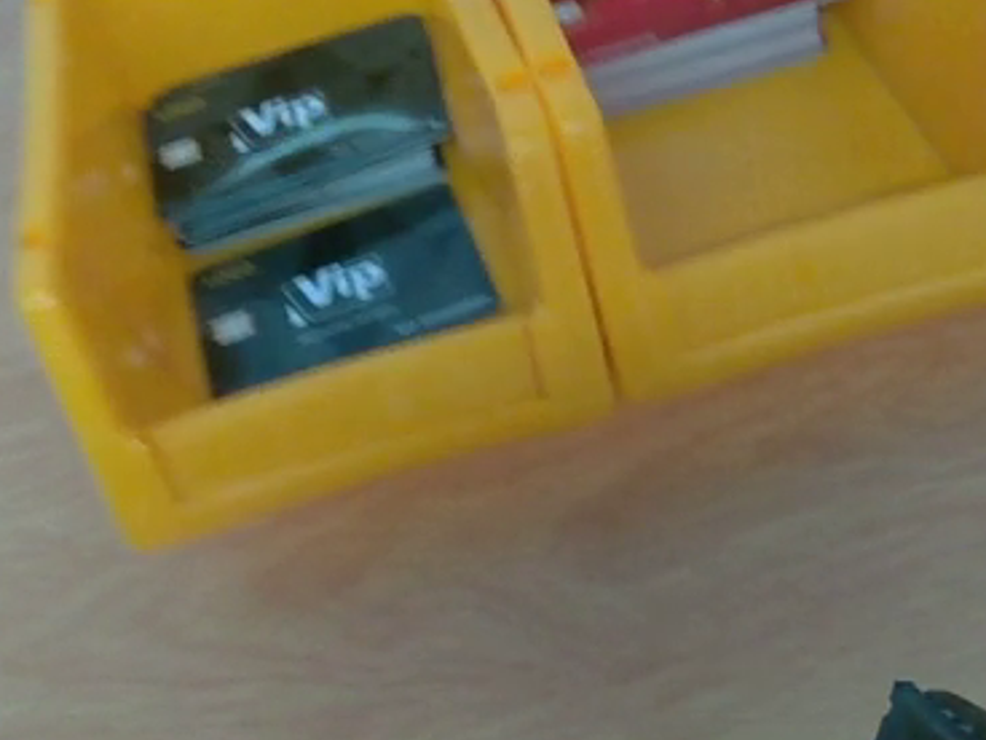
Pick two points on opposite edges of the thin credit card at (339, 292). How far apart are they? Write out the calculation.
Real size ≈ 8.4 cm
Endpoints: (201, 338), (476, 247)
Size in the image = √((476 - 201)² + (338 - 247)²) = 290 px
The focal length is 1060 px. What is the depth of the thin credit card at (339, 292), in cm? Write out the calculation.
Distance from the camera = focal length × real size / size in the image = 1060 × 8.4 / 290 = 30.7 cm
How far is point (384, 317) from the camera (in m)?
0.30
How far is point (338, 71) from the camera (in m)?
0.33
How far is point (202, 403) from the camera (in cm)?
29.7
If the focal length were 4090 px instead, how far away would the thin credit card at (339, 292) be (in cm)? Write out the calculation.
Distance from the camera = focal length × real size / size in the image = 4090 × 8.4 / 290 = 118.5 cm
